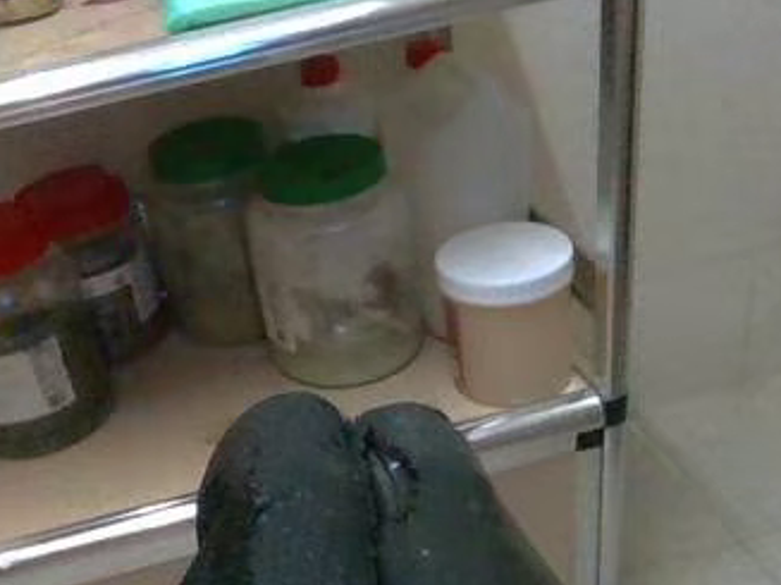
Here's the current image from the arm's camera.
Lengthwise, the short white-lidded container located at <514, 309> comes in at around 14.9 centimetres.
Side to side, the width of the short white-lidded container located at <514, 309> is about 9.5 centimetres.
